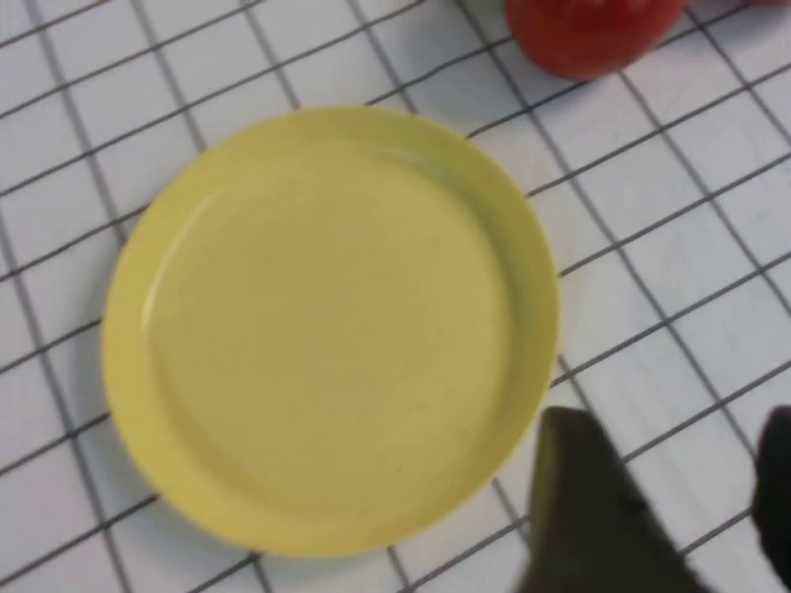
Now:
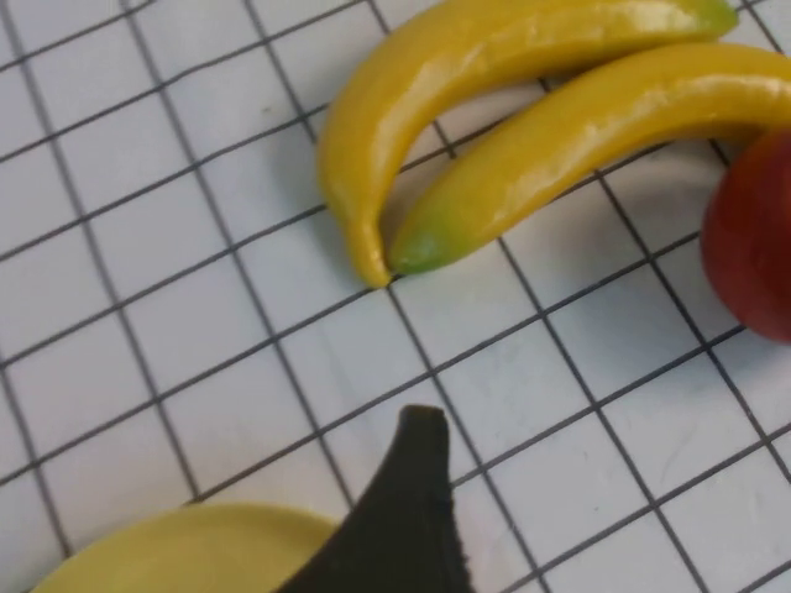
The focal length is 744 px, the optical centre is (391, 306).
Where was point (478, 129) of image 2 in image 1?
out of view
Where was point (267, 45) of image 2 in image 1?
out of view
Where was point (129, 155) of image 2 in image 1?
out of view
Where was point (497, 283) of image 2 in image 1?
out of view
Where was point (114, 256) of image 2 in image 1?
out of view
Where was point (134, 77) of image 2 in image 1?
out of view
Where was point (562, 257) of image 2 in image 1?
out of view
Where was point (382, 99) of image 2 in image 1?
out of view
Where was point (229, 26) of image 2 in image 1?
out of view
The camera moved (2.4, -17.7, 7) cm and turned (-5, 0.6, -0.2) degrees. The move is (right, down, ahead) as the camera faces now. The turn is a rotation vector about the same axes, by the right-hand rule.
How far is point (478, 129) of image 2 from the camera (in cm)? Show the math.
In image 1: out of view, so can't triangulate
Depth by eye ≈ 30.9 cm
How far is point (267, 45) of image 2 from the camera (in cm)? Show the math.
In image 1: out of view, so can't triangulate
Depth by eye ≈ 32.6 cm
